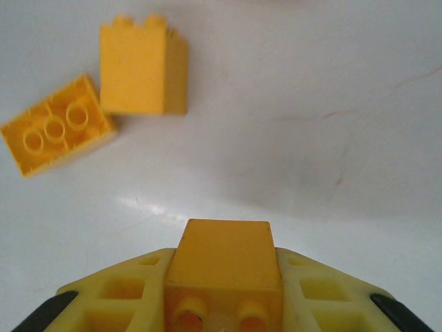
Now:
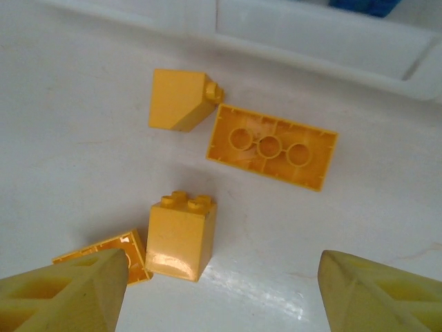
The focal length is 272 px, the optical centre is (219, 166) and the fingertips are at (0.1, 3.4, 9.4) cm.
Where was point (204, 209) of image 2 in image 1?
[163, 21]
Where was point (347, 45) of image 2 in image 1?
out of view
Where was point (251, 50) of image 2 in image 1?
out of view
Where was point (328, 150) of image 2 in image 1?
out of view
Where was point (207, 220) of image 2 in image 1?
[170, 40]
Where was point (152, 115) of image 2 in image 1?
out of view
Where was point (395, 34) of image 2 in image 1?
out of view
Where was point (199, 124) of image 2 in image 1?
out of view
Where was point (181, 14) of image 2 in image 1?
out of view
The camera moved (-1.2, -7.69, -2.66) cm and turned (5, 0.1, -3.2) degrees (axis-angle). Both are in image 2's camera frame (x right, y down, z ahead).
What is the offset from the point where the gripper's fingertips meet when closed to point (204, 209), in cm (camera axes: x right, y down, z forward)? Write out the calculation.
Same point in image 1: (163, 21)
Lens distortion: small
With the camera's turn undone = (163, 21) rotated by (-5, -0.1, 3.2) degrees = (172, 47)
Disparity in y = 47 - 209 = -162 px
Pixels from centre = 47 - 166 = -119 px
Depth = (focal length * move down - pixels from centre * move ahead) / disparity = (272 * (-7.69) - (-119) * (-2.66)) / (-162) = (-2091.68 - 316.54) / (-162) = -2408.22 / (-162) = 14.9 cm
Right of the camera = (x - centre x) * depth / focal length = (204 - 219) * 14.9 / 272 = -0.8 cm
Down from the camera = (y - centre y) * depth / focal length = (209 - 166) * 14.9 / 272 = 2.4 cm
From the fingertips = (right, down, depth) - fingertips = (-0.8, 2.4, 14.9) - (0.1, 3.4, 9.4) = (-0.9, -1.0, 5.5) cm
Between the fingers? no
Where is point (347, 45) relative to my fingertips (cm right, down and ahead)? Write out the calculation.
Same point in image 1: out of view, so can't triangulate
Depth ≈ 11.7 cm
Right of the camera = (x - centre x) * depth / focal length = (347 - 219) * 11.7 / 272 = 5.5 cm
Down from the camera = (y - centre y) * depth / focal length = (45 - 166) * 11.7 / 272 = -5.2 cm
From the fingertips = (right, down, depth) - fingertips = (5.5, -5.2, 11.7) - (0.1, 3.4, 9.4) = (5.4, -8.6, 2.3) cm
Between the fingers? no
